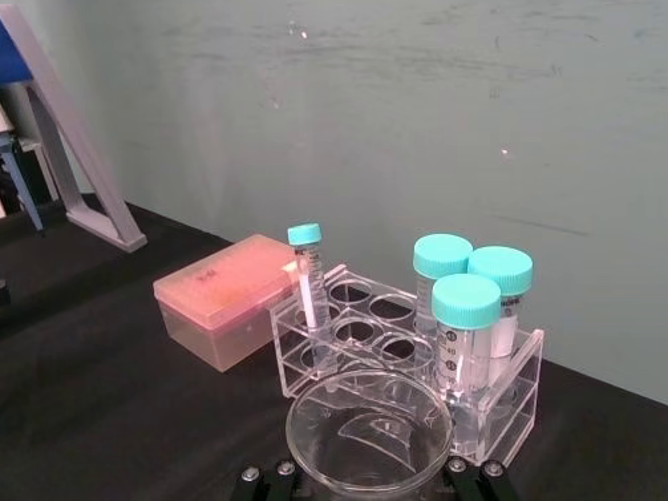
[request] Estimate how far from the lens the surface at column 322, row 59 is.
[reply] 30.6 inches
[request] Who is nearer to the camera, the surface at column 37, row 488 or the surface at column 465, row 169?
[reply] the surface at column 37, row 488
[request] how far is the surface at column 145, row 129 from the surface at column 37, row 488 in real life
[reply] 40.1 inches
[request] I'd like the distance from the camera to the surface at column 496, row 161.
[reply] 26.0 inches
